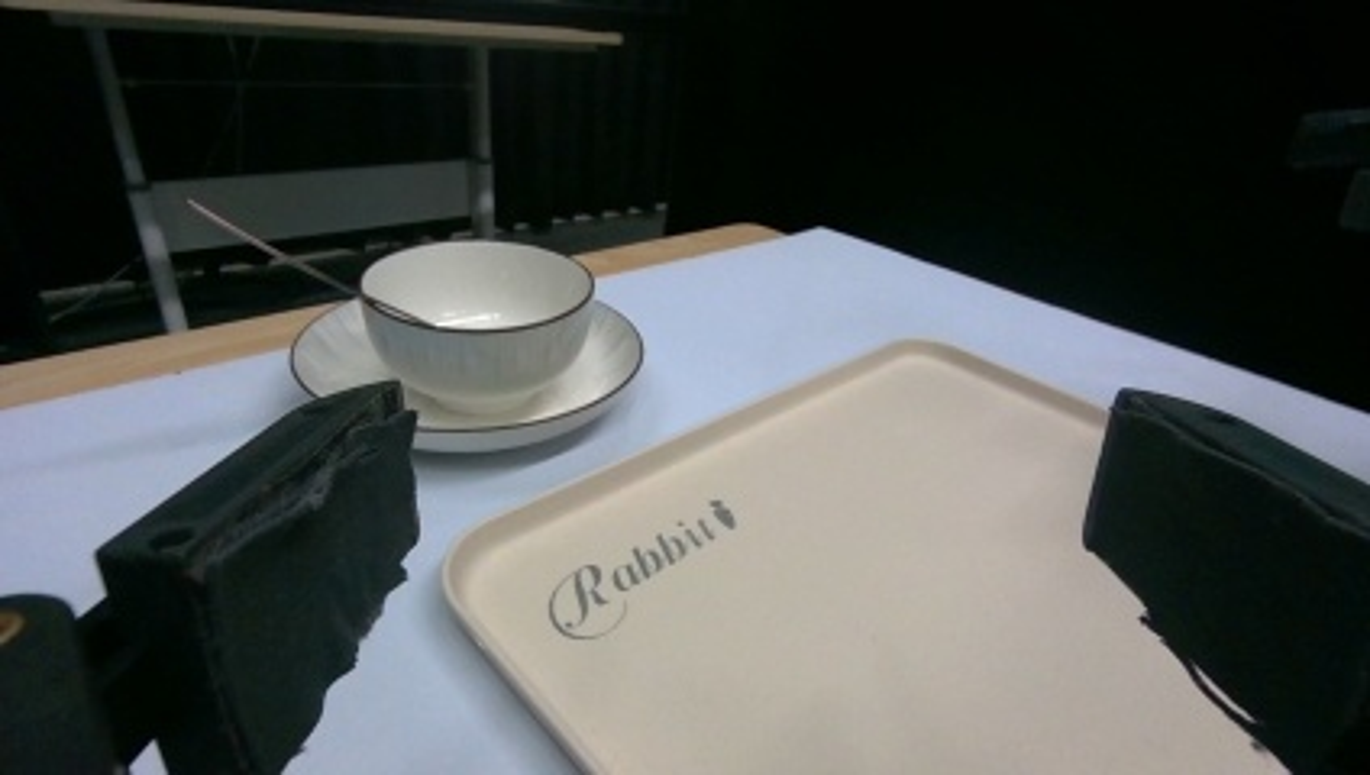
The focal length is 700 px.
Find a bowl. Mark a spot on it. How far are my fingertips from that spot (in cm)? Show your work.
Where the fingertips would meet: pixel (744, 434), depth ≈ 11.4 cm
Bowl: pixel (495, 298), depth ≈ 39.5 cm
Forward = object depth − fingertip depth = 39.5 − 11.4 = 28.1 cm
Right of the fingertips ≈ -11.6 cm
Down from the fingertips ≈ -5.8 cm
Total distance = √(forward² + right² + down²) = √(28.1² + (-11.6)² + (-5.8)²) = 30.9 cm
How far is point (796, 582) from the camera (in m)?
0.287
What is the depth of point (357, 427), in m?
0.080
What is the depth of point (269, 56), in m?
1.641
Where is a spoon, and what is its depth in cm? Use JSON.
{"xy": [211, 217], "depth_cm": 152.2}
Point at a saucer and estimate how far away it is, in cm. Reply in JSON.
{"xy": [334, 363], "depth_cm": 37.3}
